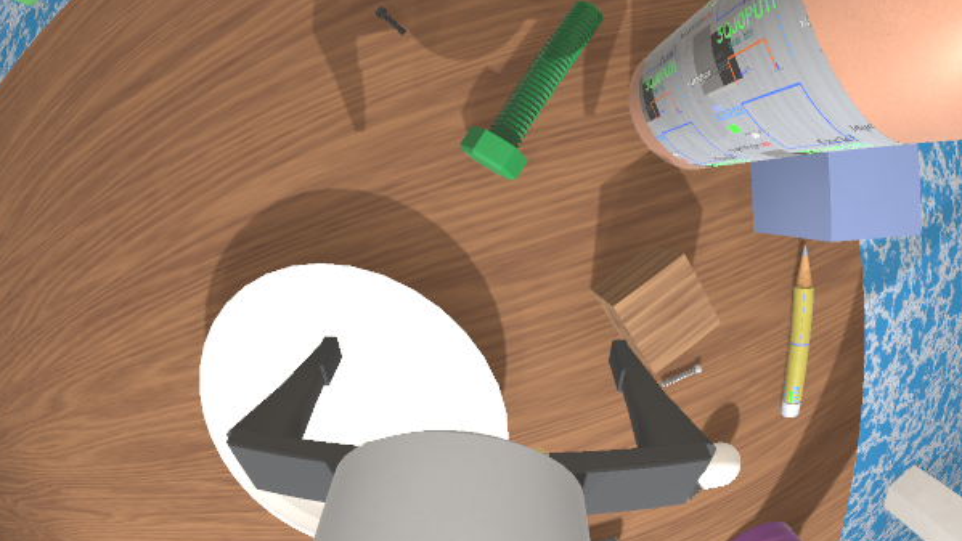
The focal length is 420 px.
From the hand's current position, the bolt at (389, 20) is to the left.
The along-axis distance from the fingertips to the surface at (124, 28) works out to 11 cm.
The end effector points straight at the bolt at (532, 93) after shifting 2 cm to the right and 7 cm up.
